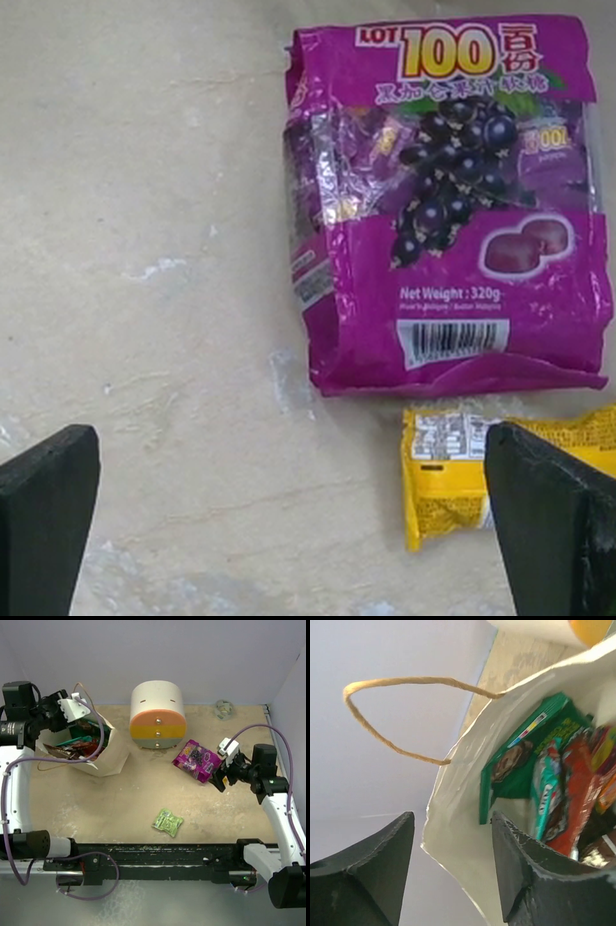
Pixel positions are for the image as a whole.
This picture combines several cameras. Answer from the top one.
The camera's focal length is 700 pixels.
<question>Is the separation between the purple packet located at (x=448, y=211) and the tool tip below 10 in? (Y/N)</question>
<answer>Y</answer>
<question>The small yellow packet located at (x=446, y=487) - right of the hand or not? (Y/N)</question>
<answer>Y</answer>
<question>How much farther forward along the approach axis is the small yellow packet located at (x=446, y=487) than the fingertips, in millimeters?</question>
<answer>approximately 67 mm</answer>
